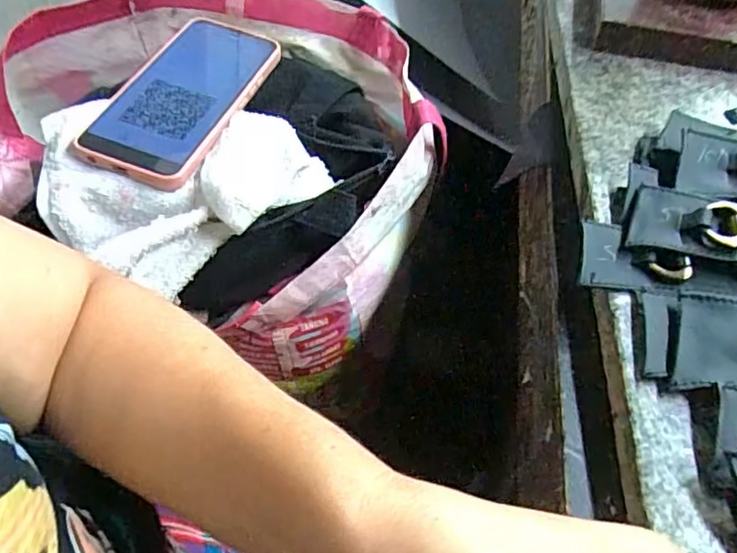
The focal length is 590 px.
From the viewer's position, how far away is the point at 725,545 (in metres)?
0.209

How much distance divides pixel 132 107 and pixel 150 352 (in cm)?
22.8

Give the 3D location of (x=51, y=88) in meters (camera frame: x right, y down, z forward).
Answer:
(-0.277, -0.164, 0.508)

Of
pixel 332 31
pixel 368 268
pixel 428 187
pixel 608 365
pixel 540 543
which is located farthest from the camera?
pixel 332 31

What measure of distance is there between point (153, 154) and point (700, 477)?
0.348 metres

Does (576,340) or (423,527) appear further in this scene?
(576,340)

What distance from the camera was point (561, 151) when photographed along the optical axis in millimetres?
345

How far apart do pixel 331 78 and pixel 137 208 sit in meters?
0.170

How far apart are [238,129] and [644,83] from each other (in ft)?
0.869

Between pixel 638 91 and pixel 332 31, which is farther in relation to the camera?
pixel 332 31

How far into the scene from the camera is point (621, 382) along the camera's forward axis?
24.7cm

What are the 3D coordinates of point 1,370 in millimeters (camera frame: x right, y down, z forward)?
(-147, 37, 233)

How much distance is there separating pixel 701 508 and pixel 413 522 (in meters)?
0.122

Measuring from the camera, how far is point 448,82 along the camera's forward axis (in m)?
0.885

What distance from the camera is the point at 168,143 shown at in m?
0.389

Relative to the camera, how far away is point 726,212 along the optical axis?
27.6 cm

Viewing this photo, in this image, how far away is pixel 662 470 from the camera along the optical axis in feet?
0.733

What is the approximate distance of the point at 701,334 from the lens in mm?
245

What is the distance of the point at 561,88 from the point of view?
36.5 centimetres

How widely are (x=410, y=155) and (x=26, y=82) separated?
34.1 centimetres

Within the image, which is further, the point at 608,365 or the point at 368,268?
the point at 368,268

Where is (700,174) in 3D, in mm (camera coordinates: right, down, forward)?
(164, -51, 292)

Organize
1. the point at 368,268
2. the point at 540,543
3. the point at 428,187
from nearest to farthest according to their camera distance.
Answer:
1. the point at 540,543
2. the point at 368,268
3. the point at 428,187
